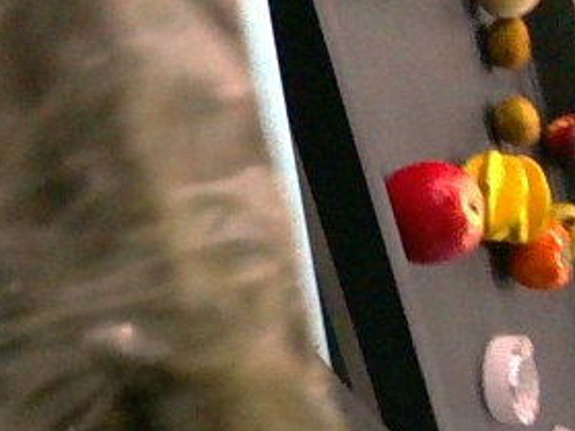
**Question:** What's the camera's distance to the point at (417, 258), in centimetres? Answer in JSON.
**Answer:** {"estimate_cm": 80.1}

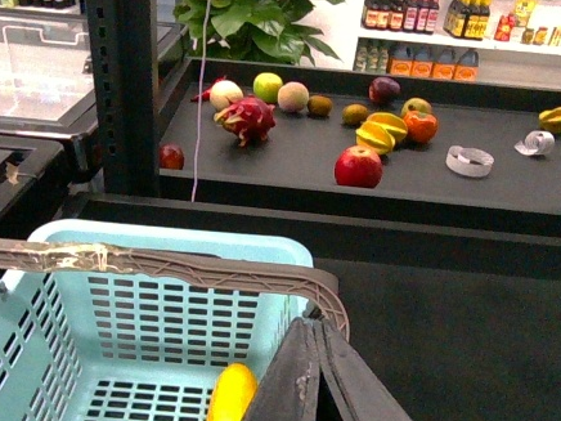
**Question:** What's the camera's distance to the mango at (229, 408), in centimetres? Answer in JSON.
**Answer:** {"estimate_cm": 50.9}

